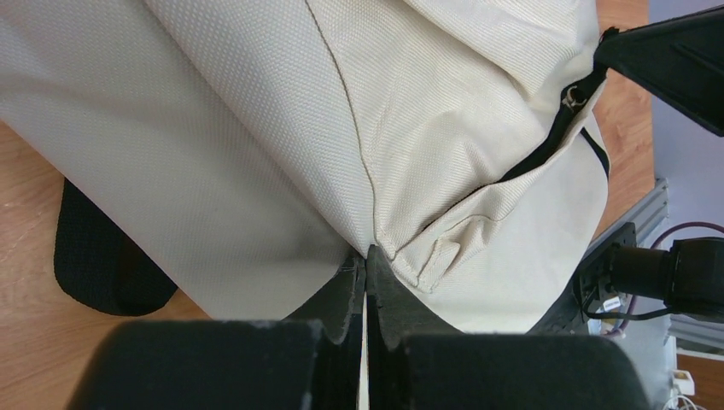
Now determine: point (216,69) or point (519,178), which is farther from the camera?
Point (519,178)

Now determine: point (604,288) or point (312,95), which is farther from the camera?
Point (604,288)

Now determine: point (630,262) or point (512,258), which is farther from the camera?
Point (630,262)

